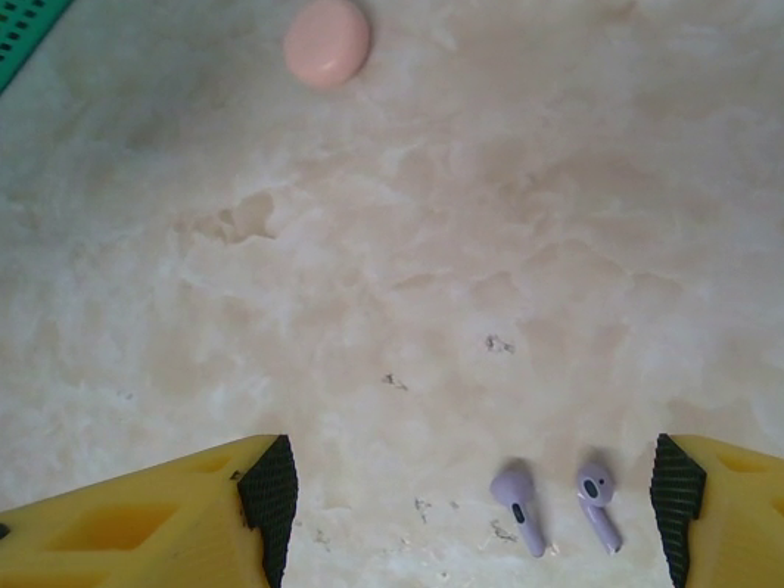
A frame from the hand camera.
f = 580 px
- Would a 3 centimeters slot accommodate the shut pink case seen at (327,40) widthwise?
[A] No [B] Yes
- [A] No
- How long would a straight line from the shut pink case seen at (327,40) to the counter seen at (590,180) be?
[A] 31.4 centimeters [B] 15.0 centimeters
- [B] 15.0 centimeters
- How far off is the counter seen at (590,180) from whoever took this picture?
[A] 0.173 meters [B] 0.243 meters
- [B] 0.243 meters
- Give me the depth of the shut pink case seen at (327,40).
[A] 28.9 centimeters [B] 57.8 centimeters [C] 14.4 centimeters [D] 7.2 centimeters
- [A] 28.9 centimeters
